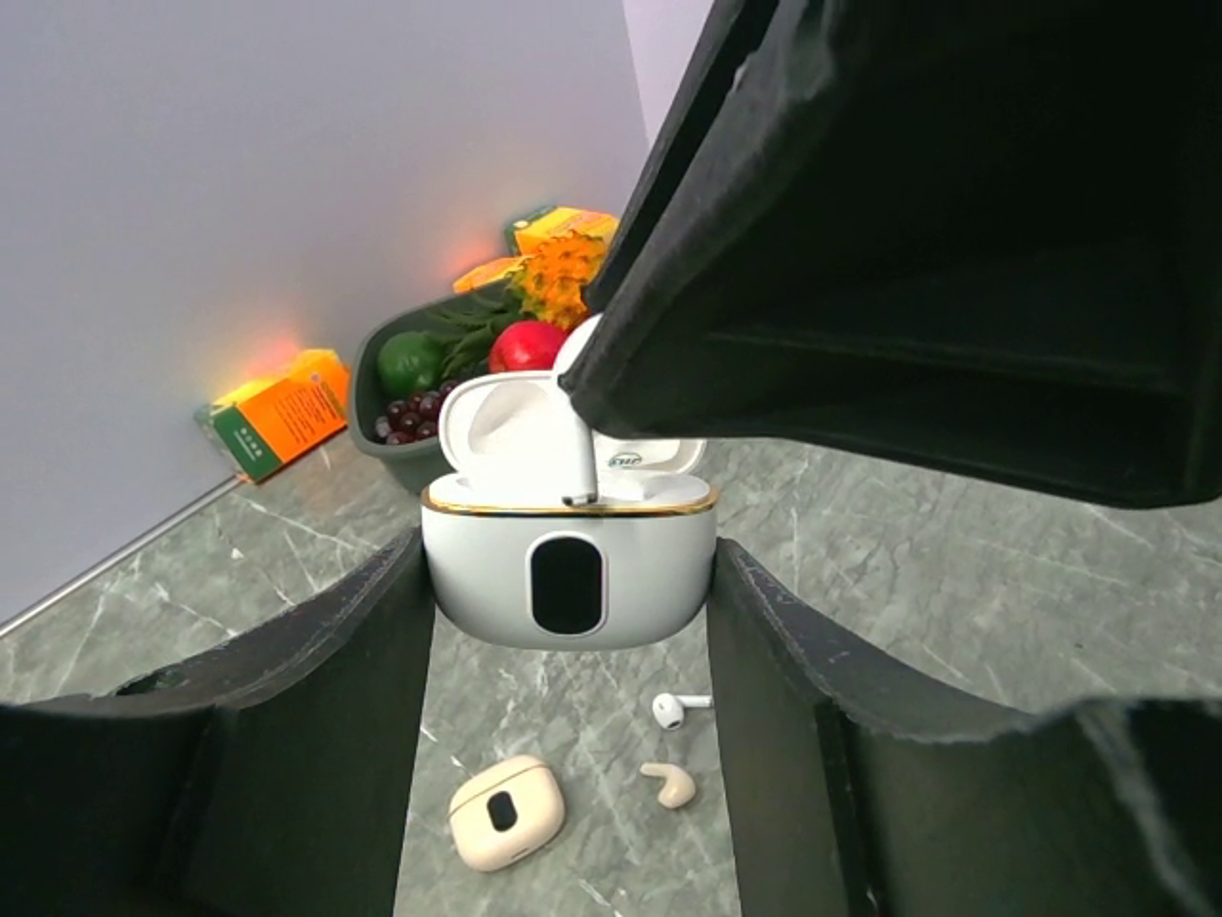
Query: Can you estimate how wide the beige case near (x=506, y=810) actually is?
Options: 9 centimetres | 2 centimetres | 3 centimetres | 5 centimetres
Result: 5 centimetres
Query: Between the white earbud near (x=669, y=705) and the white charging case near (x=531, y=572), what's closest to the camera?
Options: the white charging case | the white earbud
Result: the white charging case
